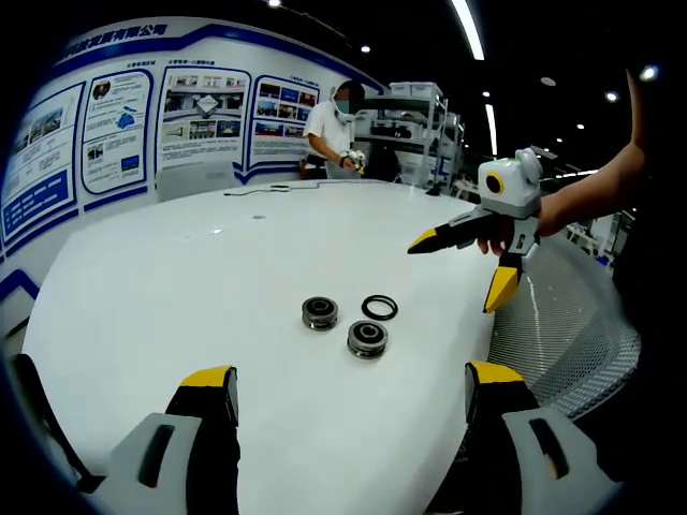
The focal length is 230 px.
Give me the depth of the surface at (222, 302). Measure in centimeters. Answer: Its depth is about 26.4 cm.
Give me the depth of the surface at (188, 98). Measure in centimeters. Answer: Its depth is about 123.2 cm.
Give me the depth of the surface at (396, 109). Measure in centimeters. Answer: Its depth is about 248.5 cm.
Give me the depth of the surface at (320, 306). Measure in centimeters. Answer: Its depth is about 25.7 cm.
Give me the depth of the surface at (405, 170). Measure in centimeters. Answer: Its depth is about 248.2 cm.
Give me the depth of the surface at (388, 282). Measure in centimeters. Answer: Its depth is about 35.6 cm.
